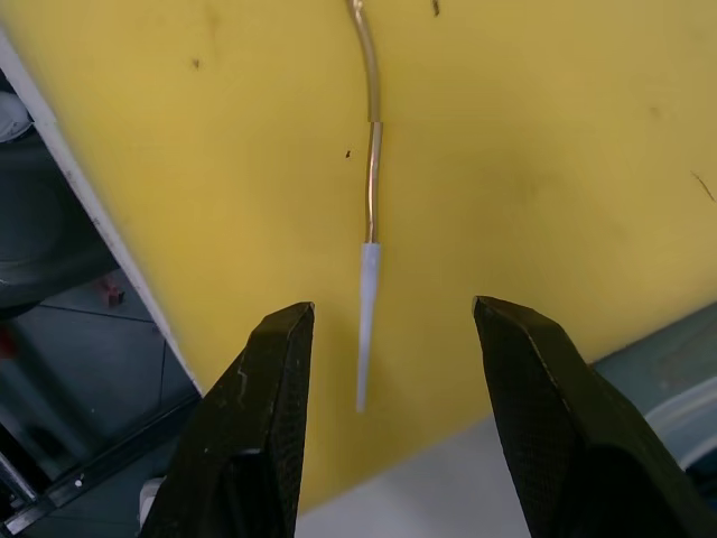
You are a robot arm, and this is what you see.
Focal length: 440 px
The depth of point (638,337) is 14.3 centimeters.
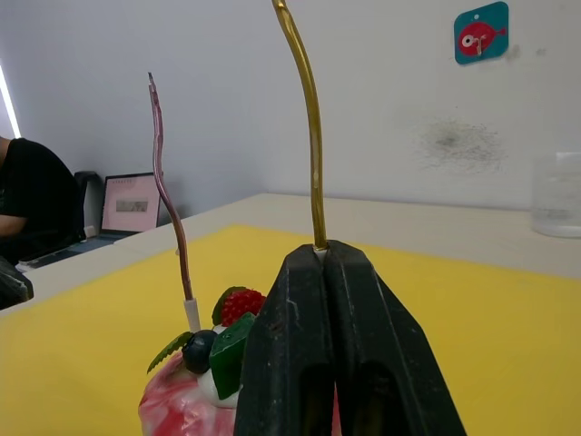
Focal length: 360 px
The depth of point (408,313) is 6.8 centimeters.
